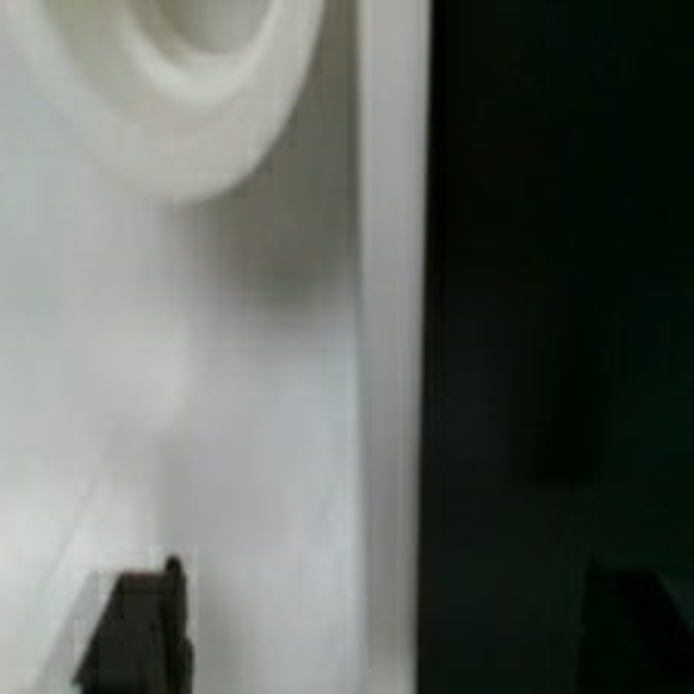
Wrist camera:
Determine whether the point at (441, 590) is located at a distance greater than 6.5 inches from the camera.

Nope.

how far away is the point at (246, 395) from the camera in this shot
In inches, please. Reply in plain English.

3.4 inches or so.

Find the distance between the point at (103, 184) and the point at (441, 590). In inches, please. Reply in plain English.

~3.0 inches

